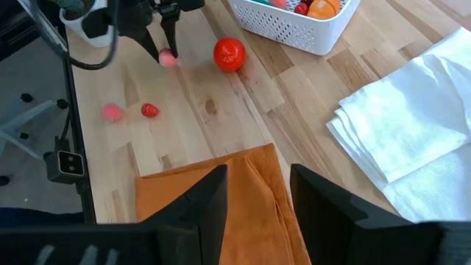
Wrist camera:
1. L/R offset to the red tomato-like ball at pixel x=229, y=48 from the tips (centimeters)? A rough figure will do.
left by 3 centimeters
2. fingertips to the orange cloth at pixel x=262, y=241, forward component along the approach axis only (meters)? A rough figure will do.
0.14 meters
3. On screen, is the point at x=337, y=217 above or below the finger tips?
below
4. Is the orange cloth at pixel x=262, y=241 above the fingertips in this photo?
no
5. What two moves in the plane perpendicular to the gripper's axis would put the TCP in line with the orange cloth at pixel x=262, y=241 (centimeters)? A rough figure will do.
right by 2 centimeters, then down by 18 centimeters
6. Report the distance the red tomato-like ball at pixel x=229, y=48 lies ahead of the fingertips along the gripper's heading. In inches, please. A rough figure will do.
12 inches
